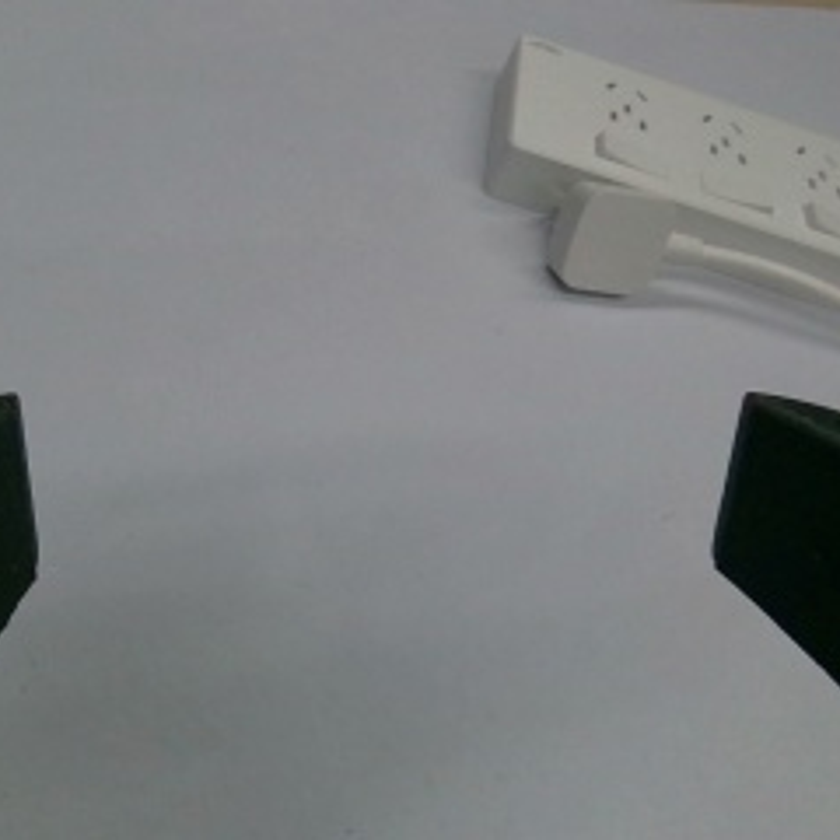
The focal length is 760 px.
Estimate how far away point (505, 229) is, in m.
0.289
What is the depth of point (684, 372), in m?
0.266
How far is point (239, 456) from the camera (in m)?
0.208
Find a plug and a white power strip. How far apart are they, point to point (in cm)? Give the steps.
Plug: pixel (617, 218), depth ≈ 25.9 cm
White power strip: pixel (792, 201), depth ≈ 30.1 cm
Difference in the image plane ≈ 8.9 cm
Depth difference = 30.1 − 25.9 = 4.2 cm
Total distance = √(difference in the image plane² + depth difference²) = √(8.9² + 4.2²) = 9.8 cm
